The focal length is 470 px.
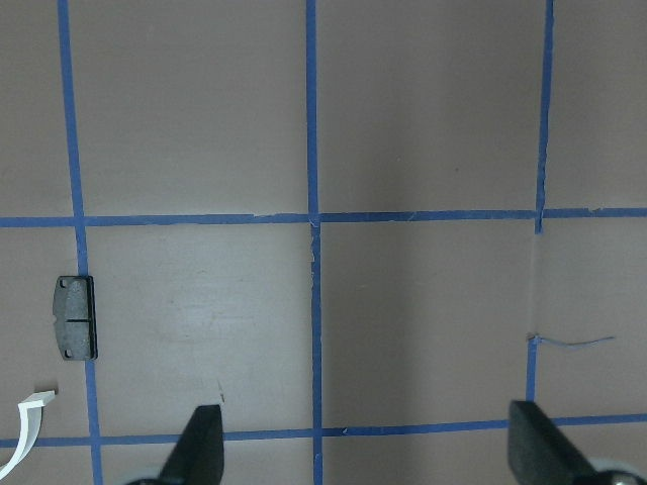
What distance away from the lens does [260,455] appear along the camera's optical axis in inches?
20.47

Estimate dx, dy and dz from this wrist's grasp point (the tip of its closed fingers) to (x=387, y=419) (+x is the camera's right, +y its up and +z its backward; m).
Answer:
(0.056, -0.138, -0.363)

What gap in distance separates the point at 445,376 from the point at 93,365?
0.380 metres

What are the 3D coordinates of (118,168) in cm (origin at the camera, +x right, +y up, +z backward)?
(-20.9, 7.7, -47.3)

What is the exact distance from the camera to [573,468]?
0.360 ft

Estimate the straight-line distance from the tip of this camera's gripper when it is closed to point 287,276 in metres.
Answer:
0.341

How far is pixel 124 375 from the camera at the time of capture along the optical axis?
500 millimetres

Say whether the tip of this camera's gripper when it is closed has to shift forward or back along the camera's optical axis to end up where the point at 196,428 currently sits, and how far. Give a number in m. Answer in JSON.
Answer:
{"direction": "back", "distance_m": 0.033}

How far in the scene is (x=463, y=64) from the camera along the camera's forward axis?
1.573 feet

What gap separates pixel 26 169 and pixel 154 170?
125mm

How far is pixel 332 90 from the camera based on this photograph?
18.72 inches

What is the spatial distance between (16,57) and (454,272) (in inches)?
19.34

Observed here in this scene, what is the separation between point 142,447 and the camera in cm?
51.1

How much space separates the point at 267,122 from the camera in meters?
0.476

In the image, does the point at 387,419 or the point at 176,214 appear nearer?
the point at 176,214

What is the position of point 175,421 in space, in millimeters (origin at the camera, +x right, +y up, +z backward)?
(-164, -193, -509)

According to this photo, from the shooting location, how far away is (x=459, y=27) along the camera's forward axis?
18.69 inches

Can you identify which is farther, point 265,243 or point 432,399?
point 432,399

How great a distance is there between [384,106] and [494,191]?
0.147m

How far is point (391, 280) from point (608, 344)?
0.851ft

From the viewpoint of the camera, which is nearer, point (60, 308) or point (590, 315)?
point (60, 308)

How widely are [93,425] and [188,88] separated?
37.2 cm

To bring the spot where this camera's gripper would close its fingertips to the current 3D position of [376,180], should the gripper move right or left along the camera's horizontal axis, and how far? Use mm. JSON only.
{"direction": "right", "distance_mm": 40}

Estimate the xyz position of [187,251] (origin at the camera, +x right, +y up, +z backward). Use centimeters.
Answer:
(-14.4, -0.7, -48.7)

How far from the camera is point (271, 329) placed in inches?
19.80
